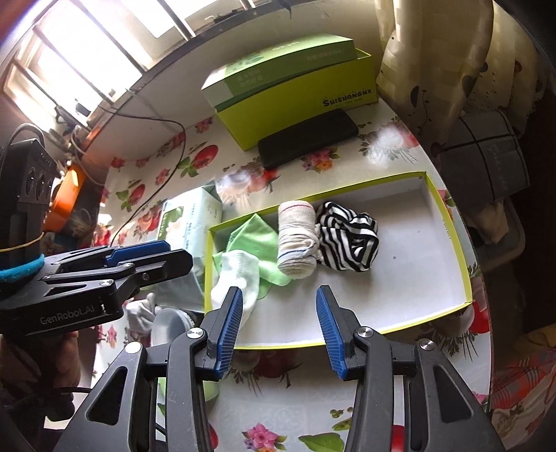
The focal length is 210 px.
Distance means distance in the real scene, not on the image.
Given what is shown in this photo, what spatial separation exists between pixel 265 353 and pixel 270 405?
6.7cm

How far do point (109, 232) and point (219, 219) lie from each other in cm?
41.7

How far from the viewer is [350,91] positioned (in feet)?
0.939

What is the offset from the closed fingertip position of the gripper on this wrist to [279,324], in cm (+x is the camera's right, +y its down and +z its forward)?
(0.1, 6.2, 9.5)

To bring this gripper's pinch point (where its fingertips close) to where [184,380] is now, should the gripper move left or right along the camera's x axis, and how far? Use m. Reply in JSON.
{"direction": "left", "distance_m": 0.031}

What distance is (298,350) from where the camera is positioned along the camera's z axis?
20.8 centimetres

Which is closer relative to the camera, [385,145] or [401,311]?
[401,311]

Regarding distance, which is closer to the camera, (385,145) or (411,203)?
(411,203)

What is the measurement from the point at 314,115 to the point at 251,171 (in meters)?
0.150

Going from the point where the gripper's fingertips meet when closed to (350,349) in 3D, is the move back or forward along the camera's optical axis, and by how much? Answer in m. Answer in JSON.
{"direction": "back", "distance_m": 0.059}

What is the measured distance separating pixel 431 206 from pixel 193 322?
30.6 centimetres

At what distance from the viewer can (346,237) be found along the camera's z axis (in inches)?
8.01

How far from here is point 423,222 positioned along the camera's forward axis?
0.202m

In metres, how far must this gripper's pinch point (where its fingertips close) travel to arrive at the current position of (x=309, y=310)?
0.104

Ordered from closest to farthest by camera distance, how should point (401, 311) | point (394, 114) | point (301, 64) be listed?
point (401, 311)
point (301, 64)
point (394, 114)

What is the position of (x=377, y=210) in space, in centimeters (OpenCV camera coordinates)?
(11.7, -3.0, 23.1)

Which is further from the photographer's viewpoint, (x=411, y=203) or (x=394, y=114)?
(x=394, y=114)

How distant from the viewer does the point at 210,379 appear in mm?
64

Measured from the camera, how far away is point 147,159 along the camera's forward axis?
0.546 meters

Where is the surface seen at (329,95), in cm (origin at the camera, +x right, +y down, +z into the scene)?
(8.6, -23.3, 29.2)

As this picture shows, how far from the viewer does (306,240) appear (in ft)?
0.665

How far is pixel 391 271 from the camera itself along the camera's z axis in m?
0.200

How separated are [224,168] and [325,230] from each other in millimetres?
246

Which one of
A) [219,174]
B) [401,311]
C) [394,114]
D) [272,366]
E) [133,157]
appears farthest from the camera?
[133,157]

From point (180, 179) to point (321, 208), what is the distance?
1.092 feet

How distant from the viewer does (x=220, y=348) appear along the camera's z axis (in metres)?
0.073

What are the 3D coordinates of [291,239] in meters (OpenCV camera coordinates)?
(0.013, 0.003, 0.207)
